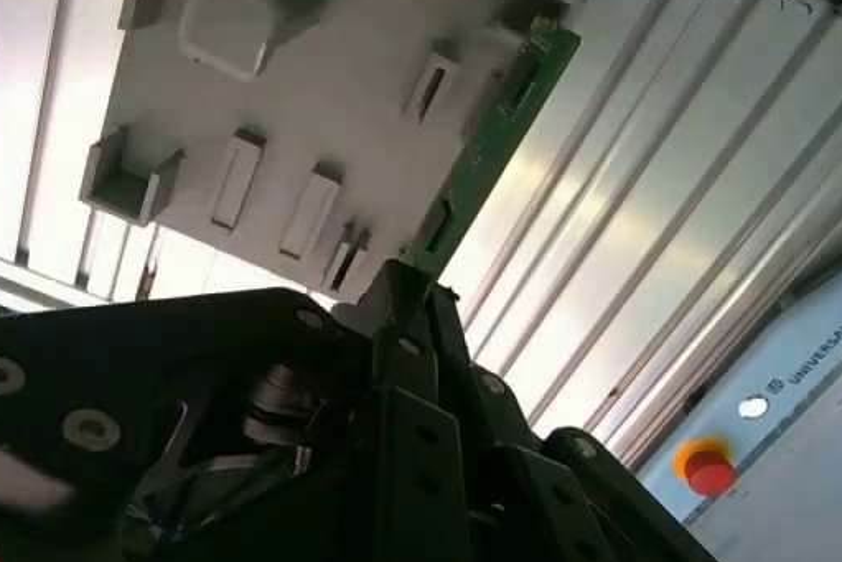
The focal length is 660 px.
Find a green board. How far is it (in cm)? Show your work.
Position in the image: (542, 58)
Edge pixels: (422, 269), (559, 28)
Apparent size = √((559 − 422)² + (269 − 28)²) = 277 px
Real size ≈ 6.7 cm
Depth = focal length × real size ÷ apparent size = 660 × 6.7 ÷ 277 = 16.0 cm
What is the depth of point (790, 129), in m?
0.350
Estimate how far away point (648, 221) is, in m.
0.382
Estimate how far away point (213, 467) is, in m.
0.107
